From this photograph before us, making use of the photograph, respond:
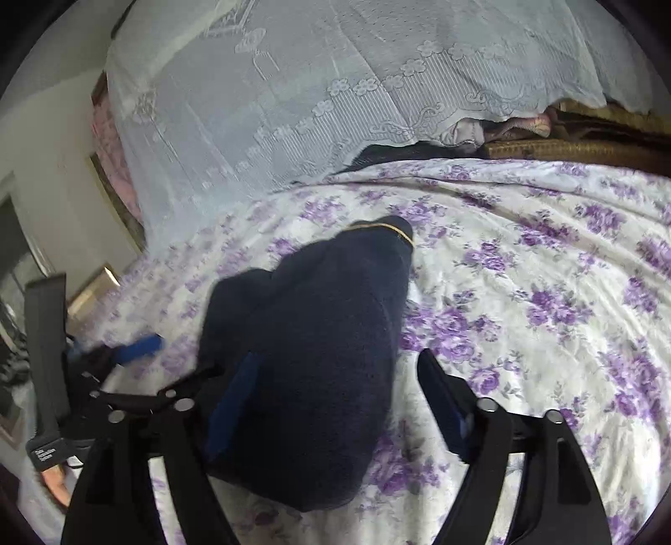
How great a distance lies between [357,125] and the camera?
18.93 inches

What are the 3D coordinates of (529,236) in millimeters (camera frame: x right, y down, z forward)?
(178, -44, 188)

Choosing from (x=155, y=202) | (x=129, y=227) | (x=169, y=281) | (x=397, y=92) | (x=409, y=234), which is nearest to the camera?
(x=409, y=234)

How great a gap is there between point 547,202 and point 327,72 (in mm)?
492

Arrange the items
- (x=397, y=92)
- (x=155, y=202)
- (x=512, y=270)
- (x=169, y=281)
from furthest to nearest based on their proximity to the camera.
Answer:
1. (x=155, y=202)
2. (x=169, y=281)
3. (x=397, y=92)
4. (x=512, y=270)

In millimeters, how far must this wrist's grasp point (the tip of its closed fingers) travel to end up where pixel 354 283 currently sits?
52

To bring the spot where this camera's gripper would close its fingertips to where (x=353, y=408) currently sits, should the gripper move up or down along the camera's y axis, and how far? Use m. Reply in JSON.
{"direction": "down", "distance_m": 0.022}

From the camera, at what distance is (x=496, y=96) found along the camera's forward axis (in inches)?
12.06

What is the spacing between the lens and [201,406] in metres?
0.070

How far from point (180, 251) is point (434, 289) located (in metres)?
0.675

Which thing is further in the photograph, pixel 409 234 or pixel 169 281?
pixel 169 281

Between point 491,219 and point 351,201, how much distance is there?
0.215 metres

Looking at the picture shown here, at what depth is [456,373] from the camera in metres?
0.134

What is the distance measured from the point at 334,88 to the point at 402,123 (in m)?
0.166

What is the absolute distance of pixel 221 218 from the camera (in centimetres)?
62.3

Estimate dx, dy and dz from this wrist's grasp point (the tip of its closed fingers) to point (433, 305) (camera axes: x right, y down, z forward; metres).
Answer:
(0.071, -0.020, 0.055)

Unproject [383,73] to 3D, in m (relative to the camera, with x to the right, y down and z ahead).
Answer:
(0.091, -0.424, 0.382)

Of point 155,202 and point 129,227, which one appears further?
point 129,227

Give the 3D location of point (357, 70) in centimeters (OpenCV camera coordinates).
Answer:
(4.0, -44.2, 39.3)

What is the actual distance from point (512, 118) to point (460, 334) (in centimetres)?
45.8

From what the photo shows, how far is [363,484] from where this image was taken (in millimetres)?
103

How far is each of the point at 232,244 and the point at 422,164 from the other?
13.66 inches

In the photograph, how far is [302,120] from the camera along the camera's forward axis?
0.506 meters

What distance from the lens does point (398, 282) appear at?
0.588ft

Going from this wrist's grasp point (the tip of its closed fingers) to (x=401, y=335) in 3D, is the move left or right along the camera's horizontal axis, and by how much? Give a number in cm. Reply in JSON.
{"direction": "right", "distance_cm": 4.3}

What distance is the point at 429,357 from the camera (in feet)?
0.335

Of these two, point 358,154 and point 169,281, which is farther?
point 358,154
